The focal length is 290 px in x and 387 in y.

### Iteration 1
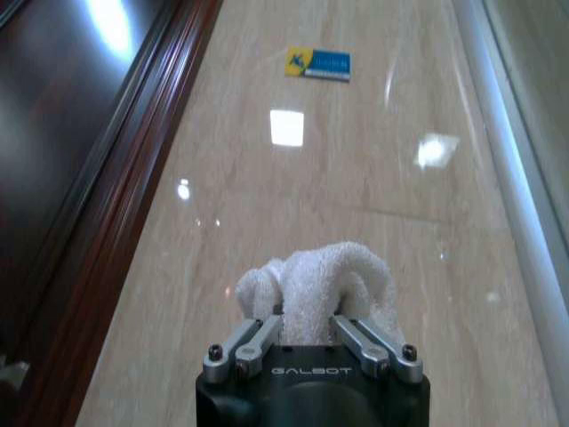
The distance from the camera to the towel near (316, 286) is 18 cm.
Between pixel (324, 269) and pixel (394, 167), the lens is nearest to pixel (324, 269).

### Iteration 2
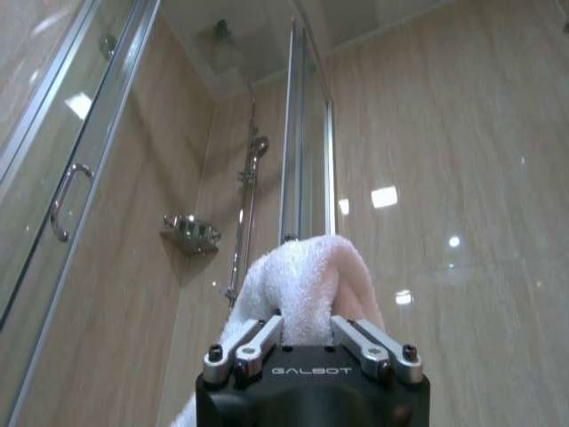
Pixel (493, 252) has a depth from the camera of 111 cm.
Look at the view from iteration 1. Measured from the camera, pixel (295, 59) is 56 cm away.
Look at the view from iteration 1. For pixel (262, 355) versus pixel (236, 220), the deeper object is pixel (236, 220).
